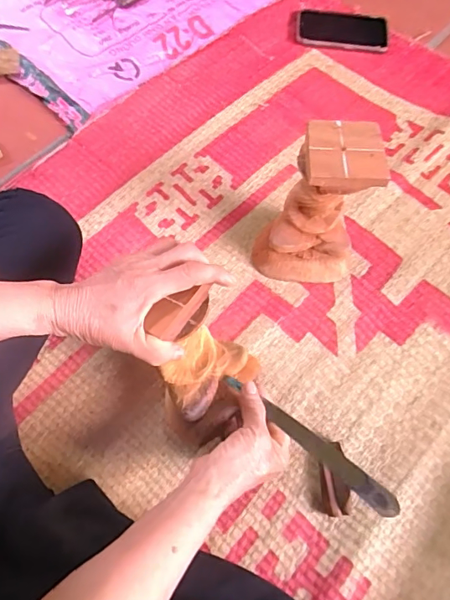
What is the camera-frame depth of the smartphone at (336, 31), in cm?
77.5
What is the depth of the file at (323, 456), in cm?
45.6
